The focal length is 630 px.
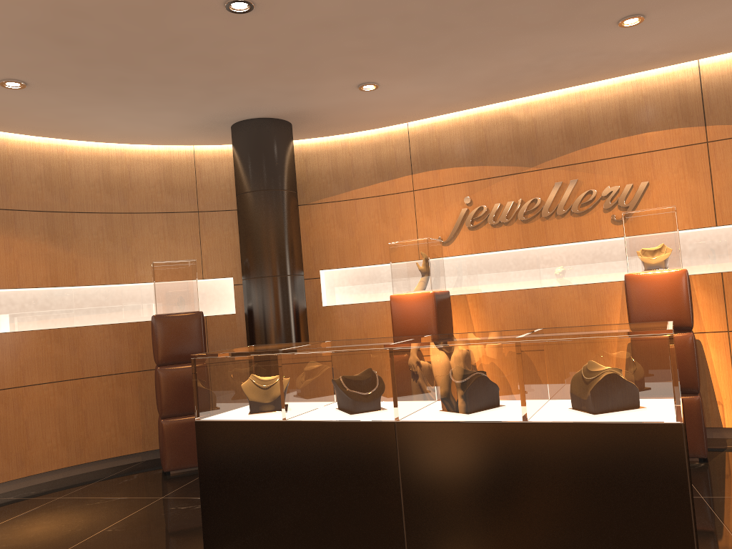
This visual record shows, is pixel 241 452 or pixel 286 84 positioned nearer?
pixel 241 452

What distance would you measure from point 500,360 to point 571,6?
8.93ft

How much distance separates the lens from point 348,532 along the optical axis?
10.4ft

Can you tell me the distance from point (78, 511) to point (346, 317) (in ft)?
10.5

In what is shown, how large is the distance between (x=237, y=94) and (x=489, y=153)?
8.44 ft

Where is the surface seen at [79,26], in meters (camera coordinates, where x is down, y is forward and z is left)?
(-1.55, 3.97, 1.79)

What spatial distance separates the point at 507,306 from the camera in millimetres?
6337

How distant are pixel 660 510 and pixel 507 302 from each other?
3847 millimetres

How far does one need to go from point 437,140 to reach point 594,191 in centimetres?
169

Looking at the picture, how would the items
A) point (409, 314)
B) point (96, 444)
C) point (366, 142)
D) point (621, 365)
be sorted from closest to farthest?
point (621, 365)
point (409, 314)
point (96, 444)
point (366, 142)

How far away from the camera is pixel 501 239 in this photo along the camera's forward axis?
6.37m

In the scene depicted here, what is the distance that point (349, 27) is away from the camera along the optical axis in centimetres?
431

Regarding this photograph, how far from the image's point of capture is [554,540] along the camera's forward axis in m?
2.74

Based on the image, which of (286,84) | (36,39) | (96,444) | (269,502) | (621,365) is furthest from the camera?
(96,444)

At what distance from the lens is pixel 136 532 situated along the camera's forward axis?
4362 mm

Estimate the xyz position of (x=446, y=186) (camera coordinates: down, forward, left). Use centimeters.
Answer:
(-91, 662, -84)

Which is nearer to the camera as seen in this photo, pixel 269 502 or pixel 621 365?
pixel 621 365

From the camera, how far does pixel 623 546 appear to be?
261cm

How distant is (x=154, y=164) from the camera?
6.84m

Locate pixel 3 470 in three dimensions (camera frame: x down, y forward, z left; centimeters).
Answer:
(176, 572, 327)

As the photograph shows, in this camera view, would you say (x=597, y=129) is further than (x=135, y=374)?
No

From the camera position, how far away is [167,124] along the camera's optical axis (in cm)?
610

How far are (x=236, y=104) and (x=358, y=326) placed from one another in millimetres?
2688
